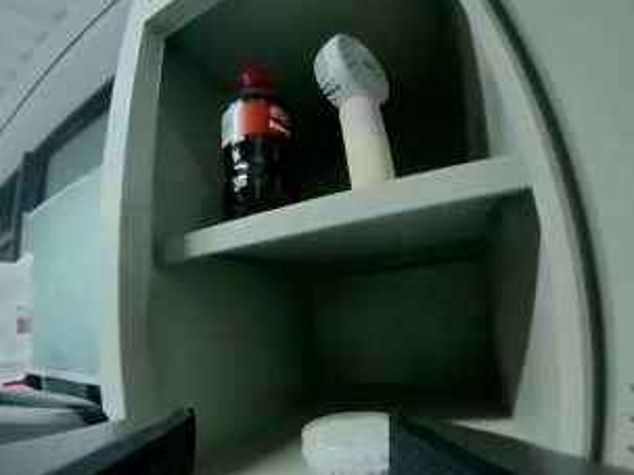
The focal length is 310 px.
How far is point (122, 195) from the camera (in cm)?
21.9
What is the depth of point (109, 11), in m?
1.339
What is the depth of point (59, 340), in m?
1.720
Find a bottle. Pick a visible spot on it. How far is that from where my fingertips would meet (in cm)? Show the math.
Where the fingertips would meet: pixel (266, 402), depth ≈ 10.7 cm
Bottle: pixel (254, 128), depth ≈ 24.3 cm
Forward = object depth − fingertip depth = 24.3 − 10.7 = 13.6 cm
Right of the fingertips ≈ -1.8 cm
Down from the fingertips ≈ -15.4 cm
Total distance = √(forward² + right² + down²) = √(13.6² + (-1.8)² + (-15.4)²) = 20.6 cm
